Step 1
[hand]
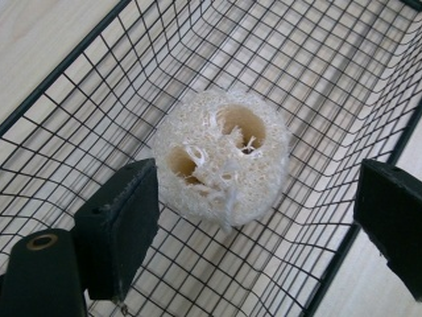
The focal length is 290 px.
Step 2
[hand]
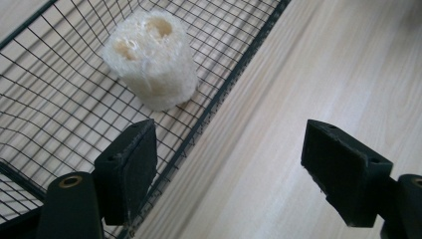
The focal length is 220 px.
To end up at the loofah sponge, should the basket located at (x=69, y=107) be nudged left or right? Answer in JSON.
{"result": "right"}

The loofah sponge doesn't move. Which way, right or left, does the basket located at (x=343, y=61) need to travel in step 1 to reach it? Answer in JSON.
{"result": "left"}

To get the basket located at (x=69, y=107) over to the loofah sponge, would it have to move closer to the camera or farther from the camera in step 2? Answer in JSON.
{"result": "closer"}

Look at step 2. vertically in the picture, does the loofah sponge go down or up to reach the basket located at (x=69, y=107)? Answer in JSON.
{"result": "down"}

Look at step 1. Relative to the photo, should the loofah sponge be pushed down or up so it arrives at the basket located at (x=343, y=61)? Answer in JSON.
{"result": "up"}

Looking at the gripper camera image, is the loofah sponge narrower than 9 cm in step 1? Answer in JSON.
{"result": true}

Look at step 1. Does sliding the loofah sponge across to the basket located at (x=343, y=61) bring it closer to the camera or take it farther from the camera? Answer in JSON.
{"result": "farther"}

